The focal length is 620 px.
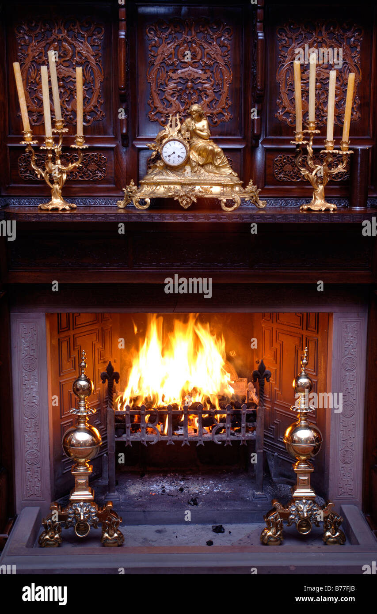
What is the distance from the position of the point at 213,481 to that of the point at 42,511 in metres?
0.96

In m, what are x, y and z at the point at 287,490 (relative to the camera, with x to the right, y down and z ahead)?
(0.55, 1.02, 3.47)

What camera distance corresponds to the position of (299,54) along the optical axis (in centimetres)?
304

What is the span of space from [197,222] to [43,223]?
681 mm

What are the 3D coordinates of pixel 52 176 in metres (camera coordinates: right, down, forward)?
(-0.63, -0.61, 2.90)

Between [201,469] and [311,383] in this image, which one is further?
[201,469]

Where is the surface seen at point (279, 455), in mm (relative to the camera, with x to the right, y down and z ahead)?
(528, 864, 3631)

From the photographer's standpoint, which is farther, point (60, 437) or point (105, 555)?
point (60, 437)

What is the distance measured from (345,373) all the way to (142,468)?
4.38 ft

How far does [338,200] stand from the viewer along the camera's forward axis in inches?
122

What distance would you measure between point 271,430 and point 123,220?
66.1 inches

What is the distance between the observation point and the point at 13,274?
288 centimetres

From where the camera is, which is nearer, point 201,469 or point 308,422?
point 308,422

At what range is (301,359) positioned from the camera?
3414mm

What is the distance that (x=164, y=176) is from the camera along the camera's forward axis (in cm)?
286

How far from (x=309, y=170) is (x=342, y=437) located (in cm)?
134

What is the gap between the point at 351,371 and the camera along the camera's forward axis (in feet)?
10.2

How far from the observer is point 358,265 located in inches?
115

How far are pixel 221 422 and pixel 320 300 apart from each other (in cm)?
92

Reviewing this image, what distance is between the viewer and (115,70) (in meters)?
3.03

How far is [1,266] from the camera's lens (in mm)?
2857
